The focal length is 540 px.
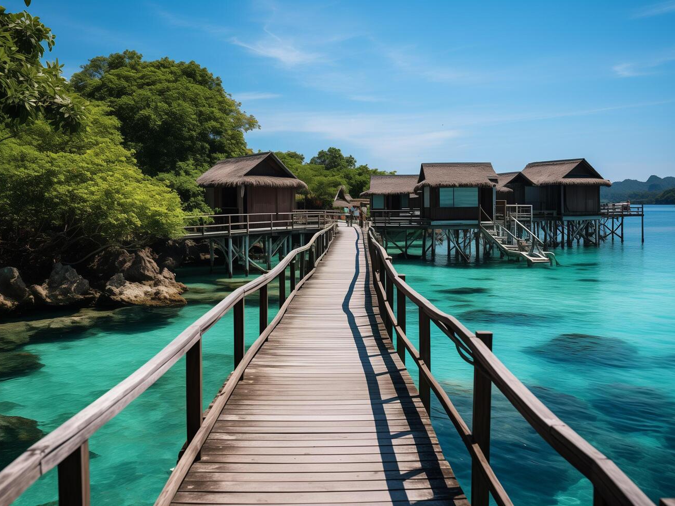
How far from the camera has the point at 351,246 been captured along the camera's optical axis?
882 inches

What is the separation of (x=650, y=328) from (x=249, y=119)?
3327 cm

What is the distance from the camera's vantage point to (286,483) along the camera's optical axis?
3308mm

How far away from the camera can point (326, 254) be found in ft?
63.7

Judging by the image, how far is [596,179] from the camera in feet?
129

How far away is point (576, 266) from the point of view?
31.1m

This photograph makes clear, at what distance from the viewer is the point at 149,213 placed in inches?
753

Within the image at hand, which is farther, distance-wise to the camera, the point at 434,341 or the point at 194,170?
the point at 194,170

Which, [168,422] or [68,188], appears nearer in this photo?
[168,422]

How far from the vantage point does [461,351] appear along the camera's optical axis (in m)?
3.48

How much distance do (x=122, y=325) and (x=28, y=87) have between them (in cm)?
823

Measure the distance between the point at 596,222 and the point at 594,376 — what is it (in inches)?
1491

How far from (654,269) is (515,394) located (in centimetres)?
3259

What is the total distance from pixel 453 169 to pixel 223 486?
102 feet

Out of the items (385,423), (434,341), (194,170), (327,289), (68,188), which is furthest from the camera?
(194,170)

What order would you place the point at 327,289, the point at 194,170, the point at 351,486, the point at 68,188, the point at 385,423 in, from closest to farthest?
the point at 351,486 < the point at 385,423 < the point at 327,289 < the point at 68,188 < the point at 194,170

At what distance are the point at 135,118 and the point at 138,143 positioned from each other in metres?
1.47

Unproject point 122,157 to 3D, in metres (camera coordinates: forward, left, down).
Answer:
(20.86, 8.47, -3.76)

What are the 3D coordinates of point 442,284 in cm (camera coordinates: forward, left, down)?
(2445, -474, 142)

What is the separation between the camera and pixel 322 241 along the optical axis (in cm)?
2032

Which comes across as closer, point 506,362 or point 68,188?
point 506,362

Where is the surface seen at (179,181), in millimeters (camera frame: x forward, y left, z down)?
(28971, 8599, -3902)

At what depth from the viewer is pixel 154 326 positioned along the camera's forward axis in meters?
16.0
